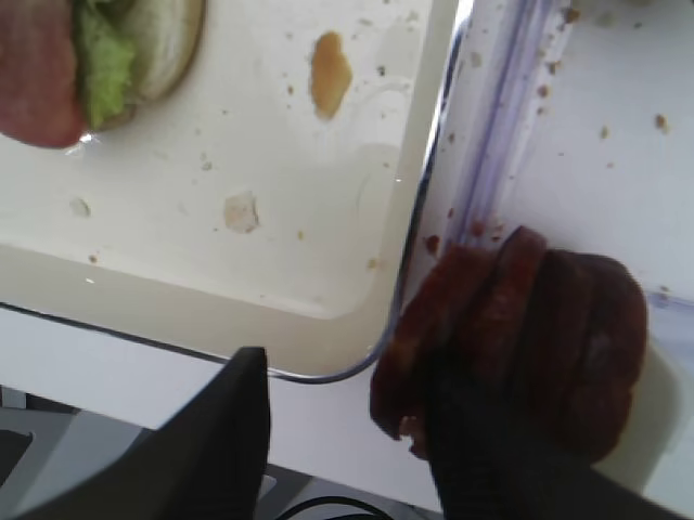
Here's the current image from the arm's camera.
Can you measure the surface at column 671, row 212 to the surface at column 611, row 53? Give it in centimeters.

~4.9 centimeters

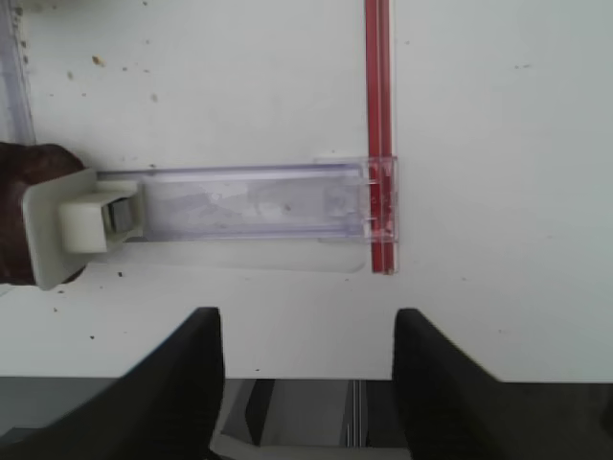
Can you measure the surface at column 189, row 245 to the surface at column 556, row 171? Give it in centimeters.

~16.7 centimeters

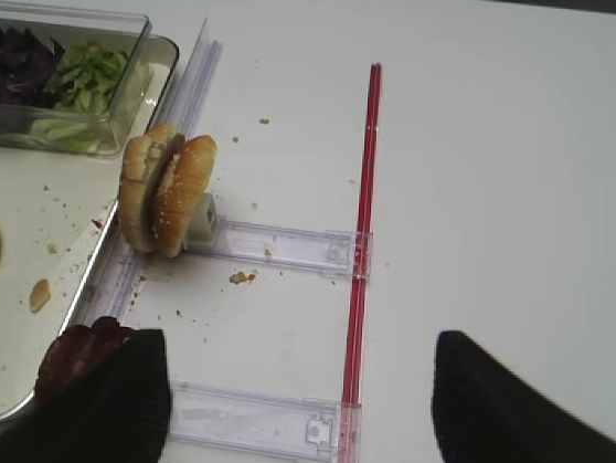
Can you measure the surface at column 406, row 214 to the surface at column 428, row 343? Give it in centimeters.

~10.8 centimeters

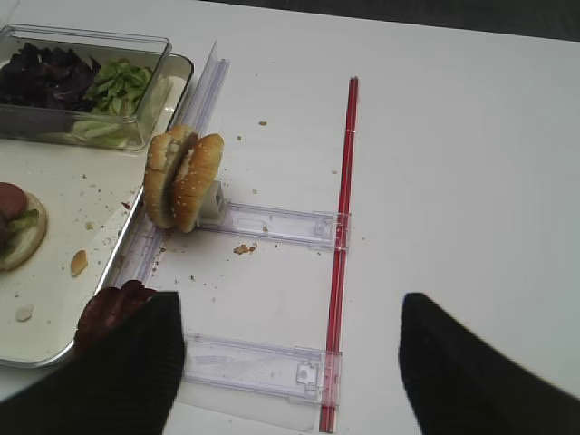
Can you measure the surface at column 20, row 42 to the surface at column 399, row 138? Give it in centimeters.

~44.2 centimeters

